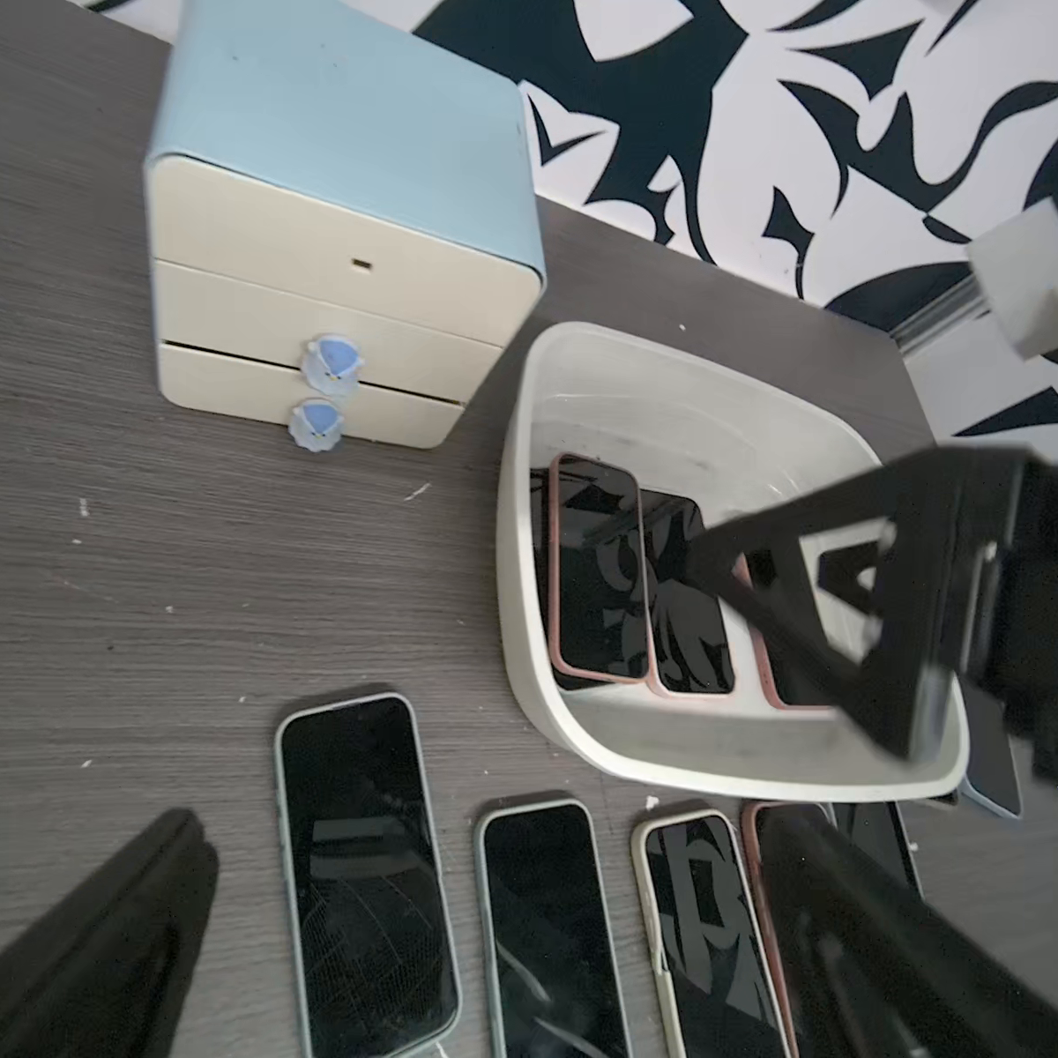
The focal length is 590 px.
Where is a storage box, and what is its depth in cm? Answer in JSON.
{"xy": [339, 163], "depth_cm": 24.8}
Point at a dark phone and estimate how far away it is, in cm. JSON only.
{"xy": [598, 592], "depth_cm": 39.8}
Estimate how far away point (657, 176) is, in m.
0.615
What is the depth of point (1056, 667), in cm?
12.1
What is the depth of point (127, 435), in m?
0.333
